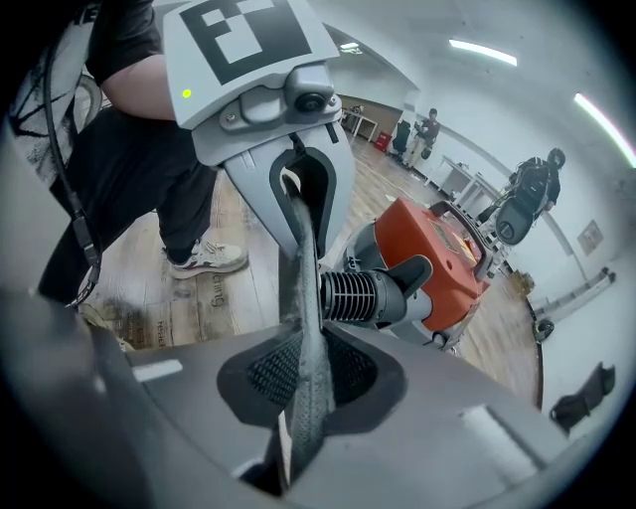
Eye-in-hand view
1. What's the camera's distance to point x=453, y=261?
That's 6.0 inches.
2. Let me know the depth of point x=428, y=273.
Close to 4.7 inches.
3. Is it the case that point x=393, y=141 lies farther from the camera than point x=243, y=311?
yes
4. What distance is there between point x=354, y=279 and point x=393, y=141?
About 194.6 inches.
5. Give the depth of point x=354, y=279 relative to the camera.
That's 5.9 inches.
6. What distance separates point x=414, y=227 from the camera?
Around 6.8 inches.
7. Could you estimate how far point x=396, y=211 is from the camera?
Estimated at 8.1 inches.
